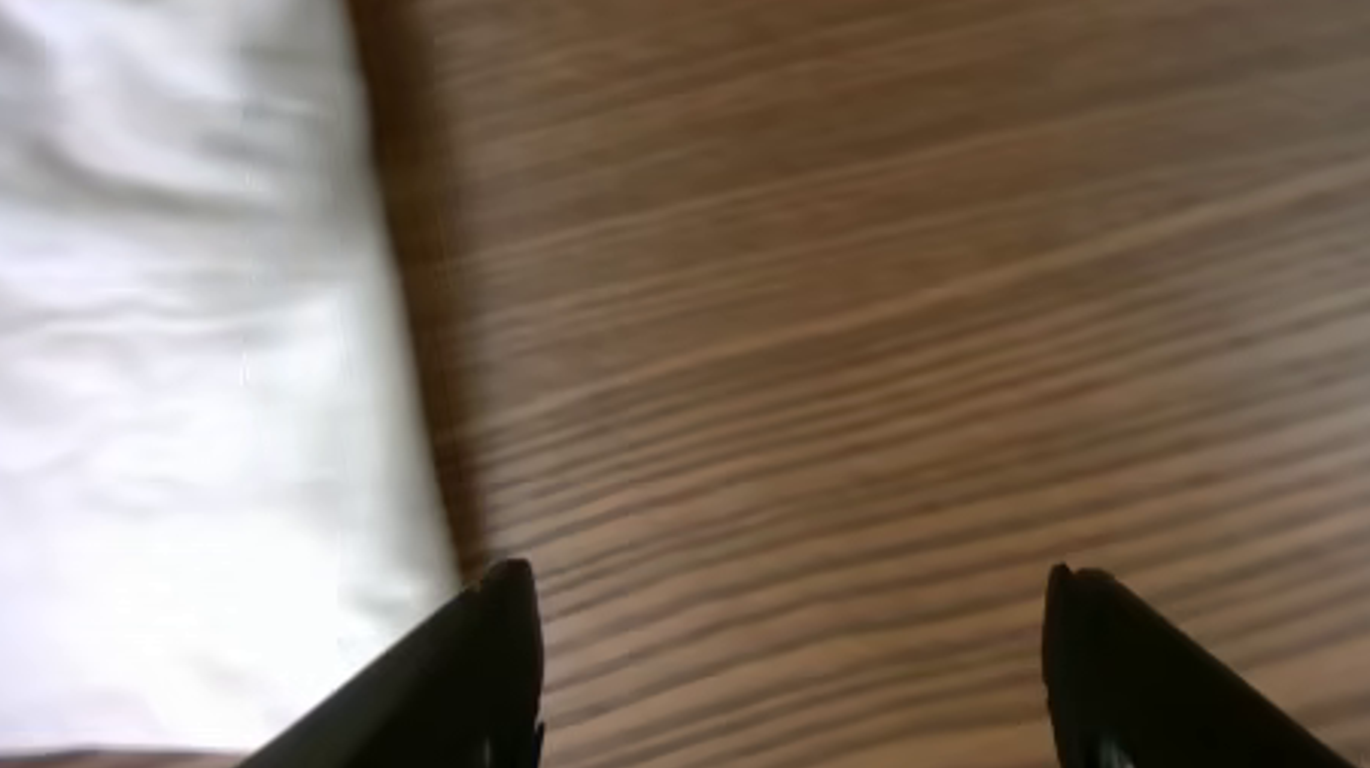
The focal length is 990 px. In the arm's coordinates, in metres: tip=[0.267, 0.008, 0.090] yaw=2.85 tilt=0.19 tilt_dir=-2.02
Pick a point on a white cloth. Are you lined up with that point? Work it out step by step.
White cloth: at (150, 553)
Spot straight below the gripper: (800, 301)
Error right in the picture ≈ -0.138 m
Error up in the picture ≈ -0.057 m
Picture right, in the arm's axes = (cos(yaw), sin(yaw)) = (cos(2.85), sin(2.85)) = (-0.958, 0.287)
Picture up, in the arm's axes = (-sin(yaw), cos(yaw)) = (-0.287, -0.958)
Move = error right × picture right + error up × picture up = -0.138 × (-0.958, 0.287) + (-0.057) × (-0.287, -0.958) = (0.149, 0.015) m
Target = tip + move = (0.267, 0.008) + (0.149, 0.015) = (0.416, 0.023) m
Length of the move = √(0.149² + 0.015²) = 0.150 m
Lined up (within 0.02 m)? 0.150 ≥ 0.02, so no
